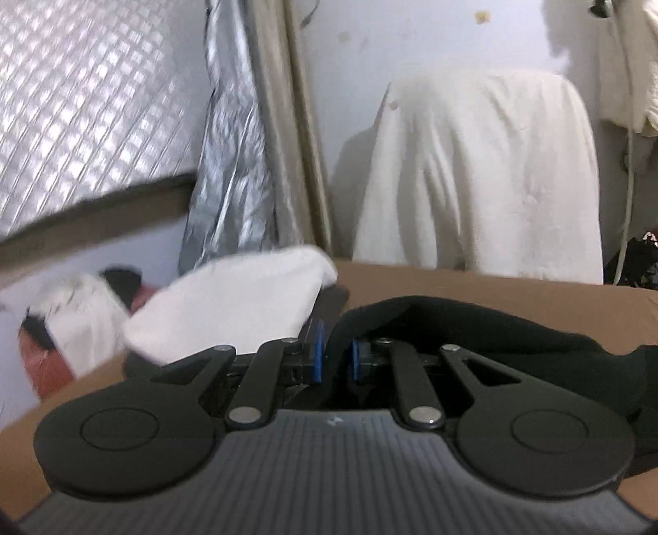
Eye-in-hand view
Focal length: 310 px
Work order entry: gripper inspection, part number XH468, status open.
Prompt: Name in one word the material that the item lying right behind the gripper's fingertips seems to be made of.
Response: Fabric

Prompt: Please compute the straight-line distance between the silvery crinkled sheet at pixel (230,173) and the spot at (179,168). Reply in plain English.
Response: Straight-line distance, the silvery crinkled sheet at pixel (230,173) to the spot at (179,168): 0.209 m.

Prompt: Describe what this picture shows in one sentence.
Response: A dark two-fingered gripper reaches over a brown surface with black and white cloths on it, with a draped chair-like shape and shiny silvery sheeting behind.

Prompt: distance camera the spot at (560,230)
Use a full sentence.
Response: In this image, the depth of the spot at (560,230) is roughly 0.719 m.

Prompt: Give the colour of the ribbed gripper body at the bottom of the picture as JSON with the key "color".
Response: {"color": "grey"}

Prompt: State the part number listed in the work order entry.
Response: The part number is XH468.

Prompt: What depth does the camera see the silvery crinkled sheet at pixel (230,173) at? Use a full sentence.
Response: Measured from the camera, the silvery crinkled sheet at pixel (230,173) is 1.120 m away.

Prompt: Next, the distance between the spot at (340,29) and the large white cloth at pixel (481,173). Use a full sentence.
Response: The actual distance between the spot at (340,29) and the large white cloth at pixel (481,173) is close to 0.887 m.

